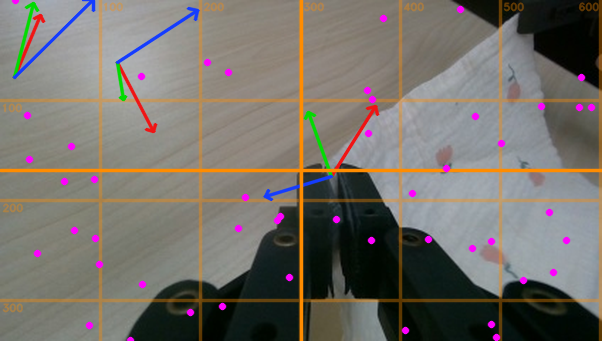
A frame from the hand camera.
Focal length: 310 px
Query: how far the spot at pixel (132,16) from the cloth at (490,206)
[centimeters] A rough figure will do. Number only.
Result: 32
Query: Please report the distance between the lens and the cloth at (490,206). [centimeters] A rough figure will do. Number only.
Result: 21
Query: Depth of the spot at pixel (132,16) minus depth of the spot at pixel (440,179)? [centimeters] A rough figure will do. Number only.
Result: 4
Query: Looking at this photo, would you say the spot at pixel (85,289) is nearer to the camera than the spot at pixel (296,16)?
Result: Yes.
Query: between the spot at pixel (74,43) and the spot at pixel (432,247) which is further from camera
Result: spot at pixel (74,43)
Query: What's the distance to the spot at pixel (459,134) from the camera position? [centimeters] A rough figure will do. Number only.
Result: 23
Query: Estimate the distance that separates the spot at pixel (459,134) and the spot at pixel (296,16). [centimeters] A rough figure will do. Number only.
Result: 20
